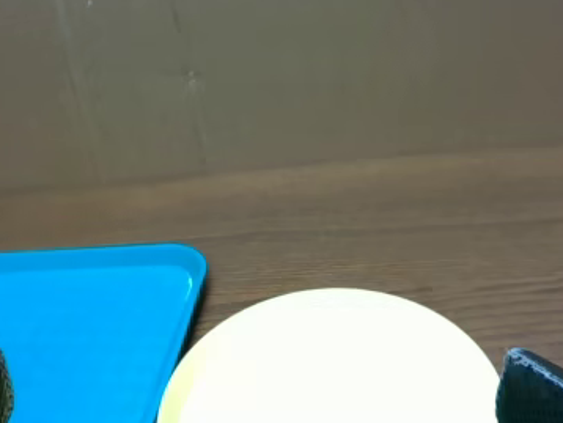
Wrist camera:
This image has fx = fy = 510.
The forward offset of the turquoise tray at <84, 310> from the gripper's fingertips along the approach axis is 27.4 cm.
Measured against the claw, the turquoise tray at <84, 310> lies left.
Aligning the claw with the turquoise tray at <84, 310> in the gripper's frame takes 14.3 cm to the left and 20.0 cm down.
